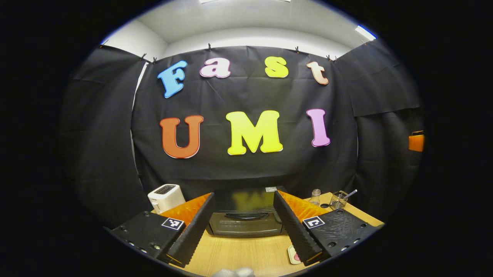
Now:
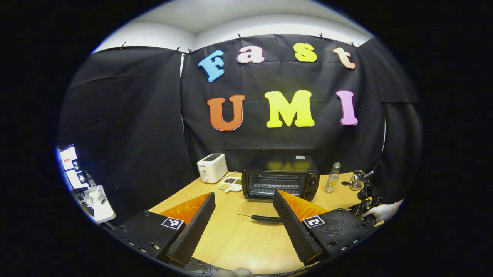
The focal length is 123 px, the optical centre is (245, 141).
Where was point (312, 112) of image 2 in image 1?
[280, 135]
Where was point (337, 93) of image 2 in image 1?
[308, 112]
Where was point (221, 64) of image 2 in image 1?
[182, 77]
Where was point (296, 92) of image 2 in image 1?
[262, 113]
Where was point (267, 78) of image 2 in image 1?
[230, 96]
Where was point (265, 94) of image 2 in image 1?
[227, 115]
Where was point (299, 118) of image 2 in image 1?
[266, 142]
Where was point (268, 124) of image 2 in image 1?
[229, 151]
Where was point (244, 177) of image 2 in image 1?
hidden
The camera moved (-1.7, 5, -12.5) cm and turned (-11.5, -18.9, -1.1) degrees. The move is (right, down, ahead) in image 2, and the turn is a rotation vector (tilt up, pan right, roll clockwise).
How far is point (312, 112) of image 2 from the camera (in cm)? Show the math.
Same point in image 1: (280, 135)
Lens distortion: too large to triangulate
Estimated depth ~ 71.6 cm
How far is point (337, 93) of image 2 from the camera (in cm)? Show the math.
Same point in image 1: (308, 112)
Lens distortion: too large to triangulate
Estimated depth ~ 62.3 cm
